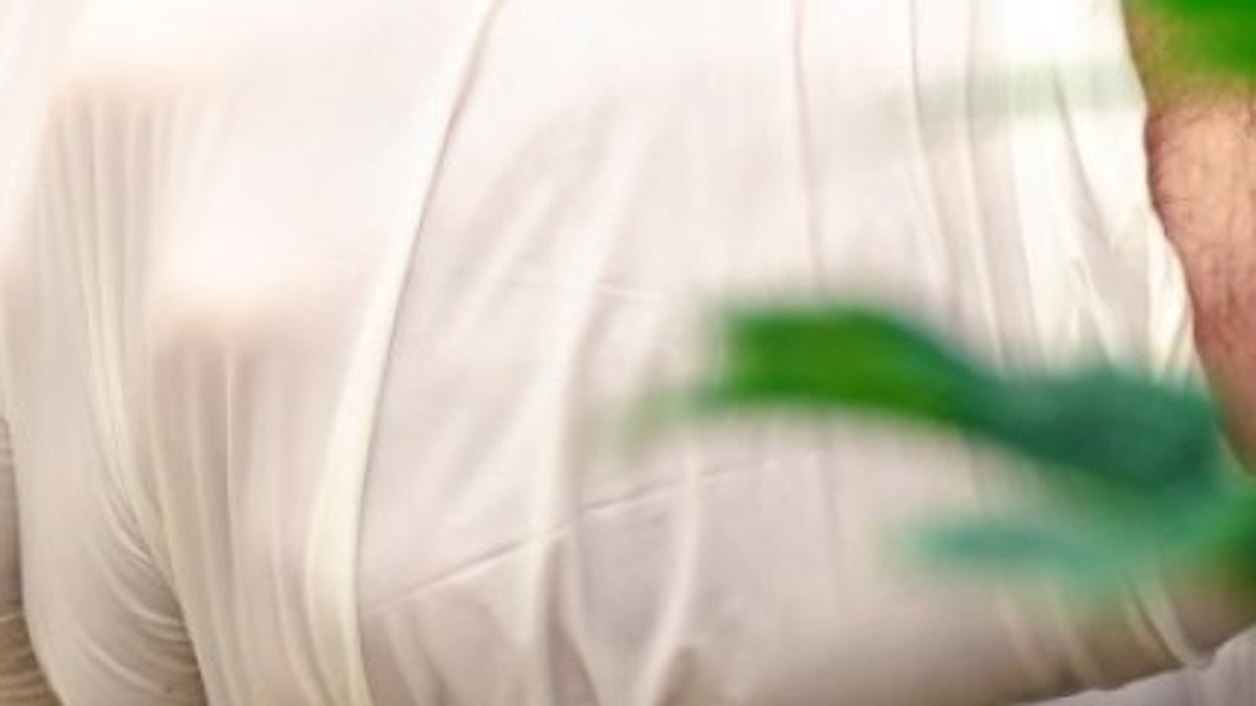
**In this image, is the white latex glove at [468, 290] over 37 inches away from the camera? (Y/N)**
N

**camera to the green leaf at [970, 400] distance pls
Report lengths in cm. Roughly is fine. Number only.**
41

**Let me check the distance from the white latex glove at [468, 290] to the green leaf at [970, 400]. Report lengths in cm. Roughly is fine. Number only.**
19

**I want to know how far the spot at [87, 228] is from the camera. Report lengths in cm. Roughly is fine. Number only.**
61

